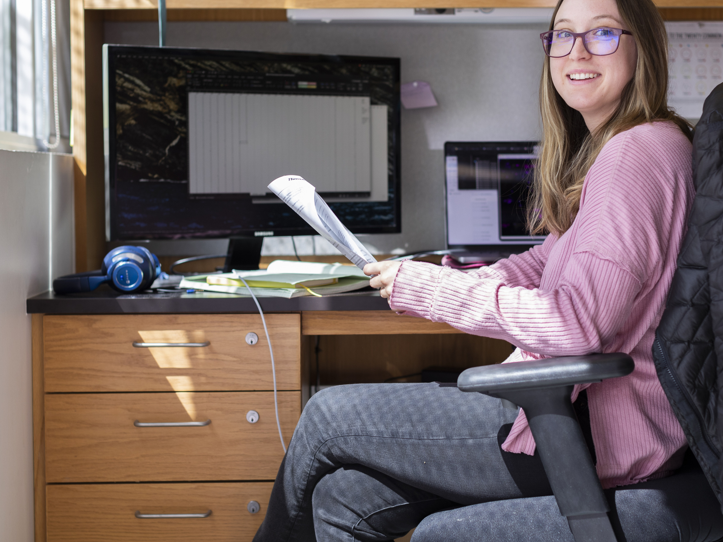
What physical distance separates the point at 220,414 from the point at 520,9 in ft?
3.61

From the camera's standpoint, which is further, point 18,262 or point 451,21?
point 451,21

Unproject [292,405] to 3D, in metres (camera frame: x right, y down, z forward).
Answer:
(-0.13, 0.26, 1.58)

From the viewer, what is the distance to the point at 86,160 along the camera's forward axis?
1821mm

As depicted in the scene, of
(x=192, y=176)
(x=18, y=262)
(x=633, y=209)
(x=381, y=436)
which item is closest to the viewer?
(x=633, y=209)

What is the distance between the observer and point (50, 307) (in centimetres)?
157

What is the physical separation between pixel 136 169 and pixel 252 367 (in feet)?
1.78

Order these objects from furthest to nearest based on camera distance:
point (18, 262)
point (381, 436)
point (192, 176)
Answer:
point (192, 176) → point (18, 262) → point (381, 436)

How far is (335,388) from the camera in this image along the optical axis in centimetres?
126

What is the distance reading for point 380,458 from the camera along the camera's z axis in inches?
43.7

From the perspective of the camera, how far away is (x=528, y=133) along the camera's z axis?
2.10 metres

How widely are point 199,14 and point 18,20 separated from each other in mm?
482

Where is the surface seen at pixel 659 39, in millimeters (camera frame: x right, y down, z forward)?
(430, -335, 1147)

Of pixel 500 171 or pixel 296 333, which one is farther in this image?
pixel 500 171

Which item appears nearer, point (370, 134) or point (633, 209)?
point (633, 209)

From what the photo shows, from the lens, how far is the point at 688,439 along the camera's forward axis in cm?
90

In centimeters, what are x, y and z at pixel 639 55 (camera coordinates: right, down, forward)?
(39, -31, 113)

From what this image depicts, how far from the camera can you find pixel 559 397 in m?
0.93

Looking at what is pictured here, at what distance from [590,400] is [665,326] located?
177 mm

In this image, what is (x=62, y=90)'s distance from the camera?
1.82 m

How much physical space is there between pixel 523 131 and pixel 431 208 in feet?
1.04

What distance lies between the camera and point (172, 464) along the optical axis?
159 centimetres

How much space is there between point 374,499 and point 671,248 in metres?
0.51
